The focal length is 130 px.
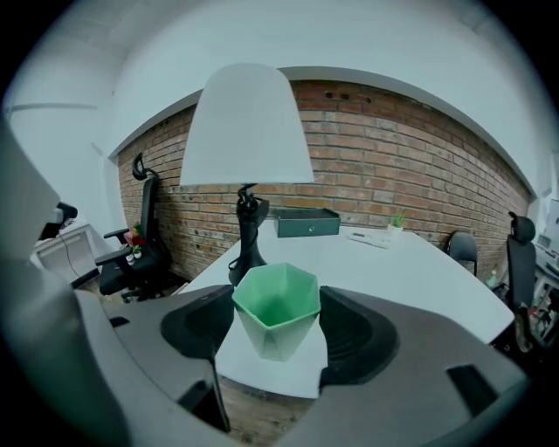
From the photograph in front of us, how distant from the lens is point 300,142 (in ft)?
0.482

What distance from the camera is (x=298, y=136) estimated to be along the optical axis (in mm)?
146

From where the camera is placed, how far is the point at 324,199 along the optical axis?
0.613 metres

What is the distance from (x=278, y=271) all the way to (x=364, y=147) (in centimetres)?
68.0

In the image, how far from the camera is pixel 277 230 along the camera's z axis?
1.605 ft

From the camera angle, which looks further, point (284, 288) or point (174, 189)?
point (174, 189)

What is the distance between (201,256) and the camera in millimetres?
921

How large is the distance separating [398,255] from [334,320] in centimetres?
45.9

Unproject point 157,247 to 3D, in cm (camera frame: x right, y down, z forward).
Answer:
(-85.0, 17.9, 74.0)

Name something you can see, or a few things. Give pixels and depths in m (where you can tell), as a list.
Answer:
- black stem [246,236]: 0.246 m
- white table [393,271]: 0.275 m
- green faceted cup [279,309]

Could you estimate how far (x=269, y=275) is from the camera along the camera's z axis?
0.109 m

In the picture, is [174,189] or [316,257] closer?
[316,257]

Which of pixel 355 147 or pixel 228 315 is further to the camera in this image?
pixel 355 147

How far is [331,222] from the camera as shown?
1.598ft

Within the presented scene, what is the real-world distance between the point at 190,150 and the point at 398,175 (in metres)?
0.792

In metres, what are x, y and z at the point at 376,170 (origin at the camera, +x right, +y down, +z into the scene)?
(0.464, -0.242, 0.516)

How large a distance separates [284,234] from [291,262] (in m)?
0.152

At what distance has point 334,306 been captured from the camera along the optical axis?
6.6 cm
